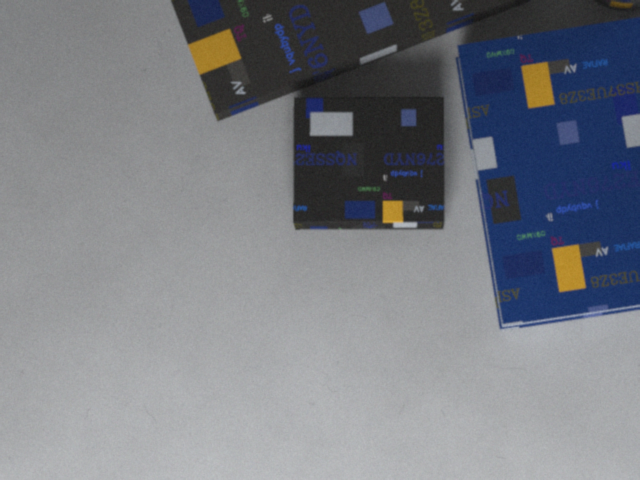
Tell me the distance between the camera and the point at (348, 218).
1174 mm
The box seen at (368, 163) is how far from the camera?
1178 mm
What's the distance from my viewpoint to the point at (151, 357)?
1195 mm
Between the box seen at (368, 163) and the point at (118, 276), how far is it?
167 mm
